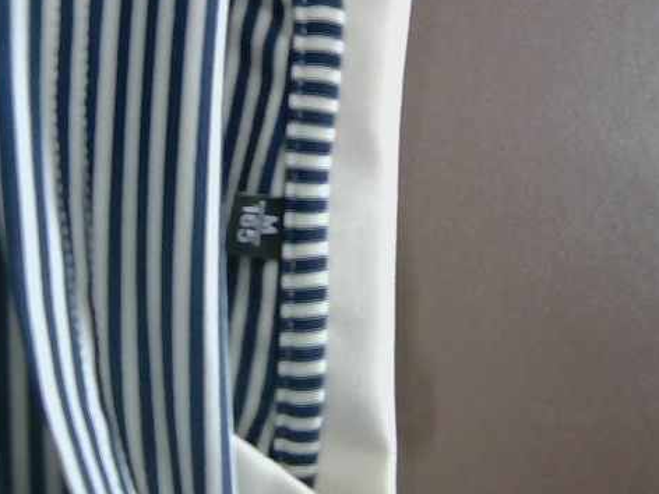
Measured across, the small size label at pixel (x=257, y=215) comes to 1.2 cm.
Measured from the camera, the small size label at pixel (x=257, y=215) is 14.7 cm away.
